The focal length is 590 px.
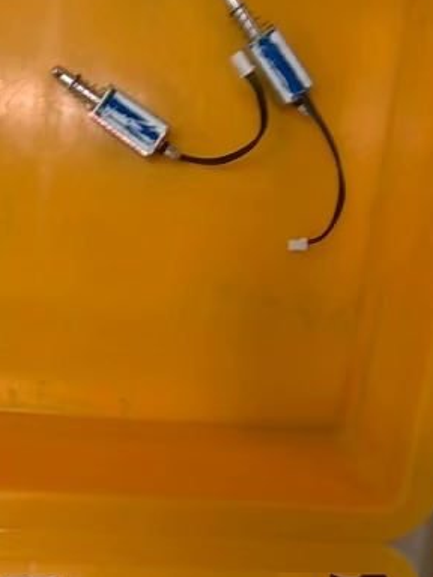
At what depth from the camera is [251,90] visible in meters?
0.263

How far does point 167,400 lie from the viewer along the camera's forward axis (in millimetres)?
283

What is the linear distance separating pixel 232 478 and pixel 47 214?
0.459 feet

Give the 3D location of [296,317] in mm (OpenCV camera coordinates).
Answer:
(38, 14, 283)

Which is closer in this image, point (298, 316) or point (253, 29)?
point (253, 29)

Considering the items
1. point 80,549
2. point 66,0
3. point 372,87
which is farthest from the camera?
point 372,87

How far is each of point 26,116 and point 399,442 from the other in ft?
0.680

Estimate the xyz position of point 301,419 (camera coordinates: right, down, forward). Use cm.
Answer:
(4.2, 6.6, 29.2)

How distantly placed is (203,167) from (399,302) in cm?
10.3

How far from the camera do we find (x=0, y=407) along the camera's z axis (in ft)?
0.896

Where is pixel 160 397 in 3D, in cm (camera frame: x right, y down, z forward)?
(-2.7, 5.3, 28.2)

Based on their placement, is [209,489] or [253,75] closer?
[209,489]

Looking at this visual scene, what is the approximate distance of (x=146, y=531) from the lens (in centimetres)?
22.3

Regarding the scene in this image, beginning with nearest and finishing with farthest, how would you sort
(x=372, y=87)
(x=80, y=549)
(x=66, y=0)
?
(x=80, y=549) < (x=66, y=0) < (x=372, y=87)

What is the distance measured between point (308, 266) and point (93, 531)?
0.149 metres

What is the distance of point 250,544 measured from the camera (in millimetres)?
228

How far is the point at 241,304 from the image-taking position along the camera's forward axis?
0.279 metres

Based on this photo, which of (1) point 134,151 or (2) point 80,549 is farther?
(1) point 134,151

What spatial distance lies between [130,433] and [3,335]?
74 millimetres

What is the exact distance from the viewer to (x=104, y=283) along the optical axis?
0.885 feet

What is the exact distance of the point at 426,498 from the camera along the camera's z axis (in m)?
0.233

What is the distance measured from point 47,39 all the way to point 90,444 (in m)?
0.174

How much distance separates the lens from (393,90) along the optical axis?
27.0cm
